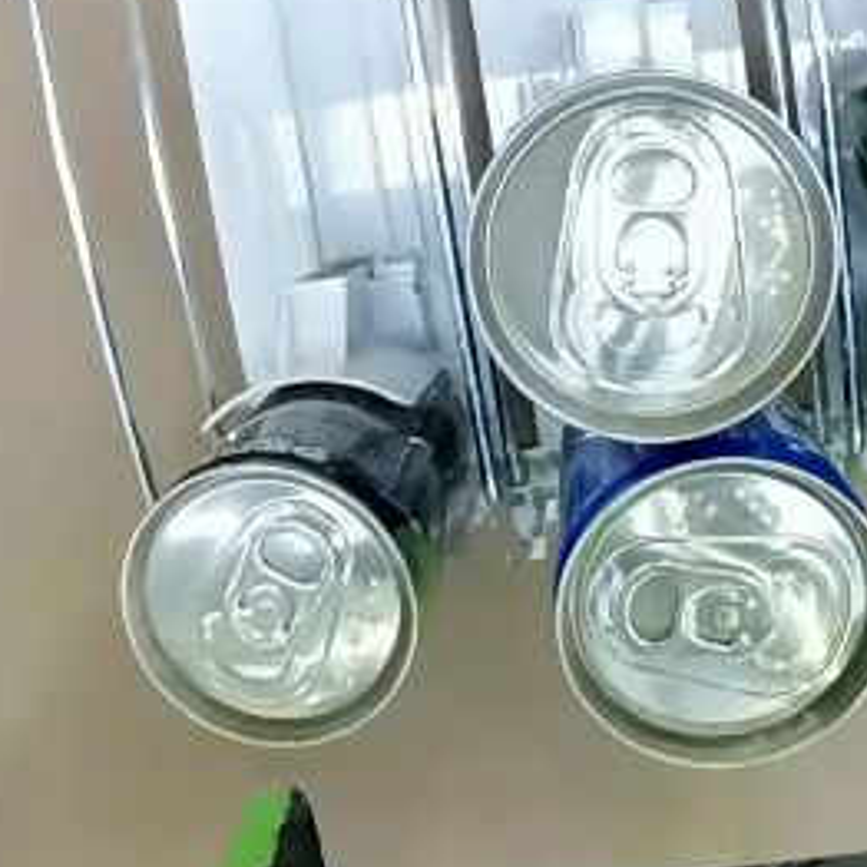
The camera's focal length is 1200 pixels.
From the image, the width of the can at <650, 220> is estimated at 5 cm.
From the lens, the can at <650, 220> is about 16 cm away.
